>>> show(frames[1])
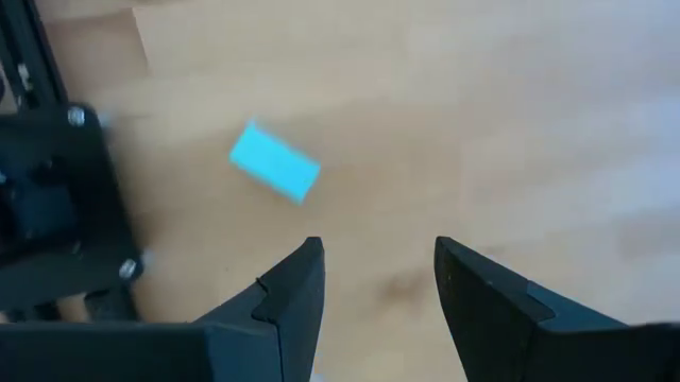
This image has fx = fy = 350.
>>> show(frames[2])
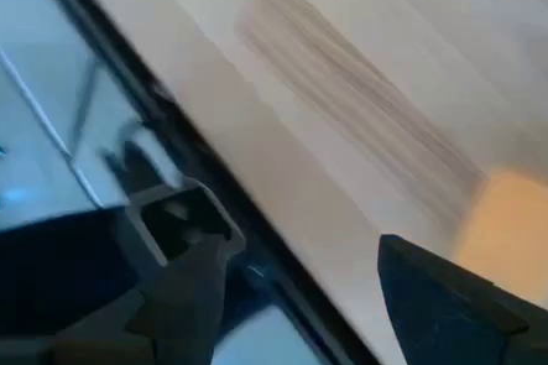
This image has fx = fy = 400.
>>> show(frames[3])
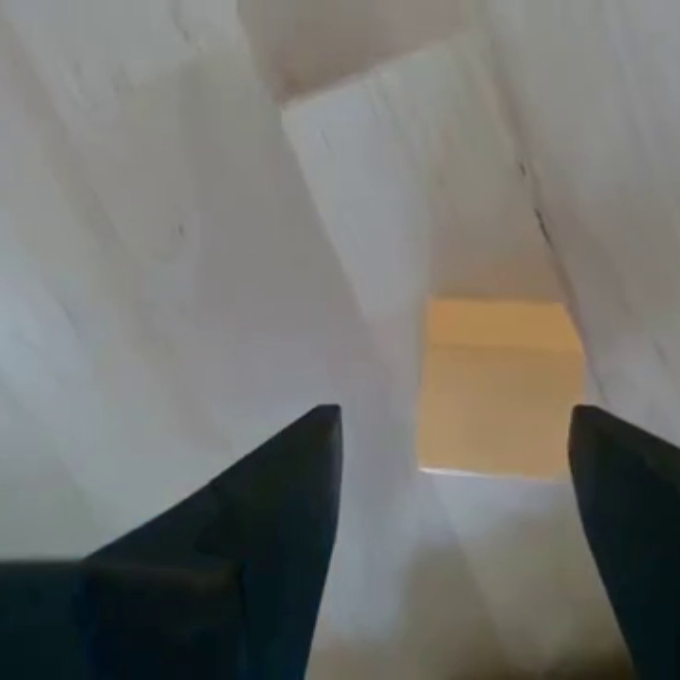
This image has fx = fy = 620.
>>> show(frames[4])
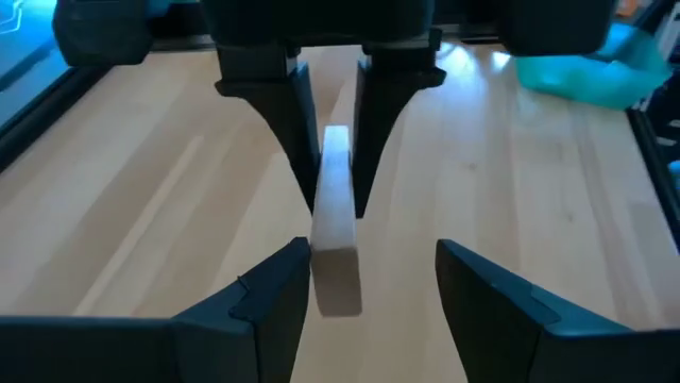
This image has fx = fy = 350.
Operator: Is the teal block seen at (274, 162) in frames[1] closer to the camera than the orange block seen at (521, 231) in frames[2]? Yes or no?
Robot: no
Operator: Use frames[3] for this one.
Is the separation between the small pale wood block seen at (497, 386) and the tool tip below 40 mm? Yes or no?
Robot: yes
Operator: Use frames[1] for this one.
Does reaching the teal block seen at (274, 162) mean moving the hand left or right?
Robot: left
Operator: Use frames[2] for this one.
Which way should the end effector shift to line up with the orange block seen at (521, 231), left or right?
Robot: right
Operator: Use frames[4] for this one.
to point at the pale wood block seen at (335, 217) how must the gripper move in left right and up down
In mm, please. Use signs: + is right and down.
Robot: [-13, -4]
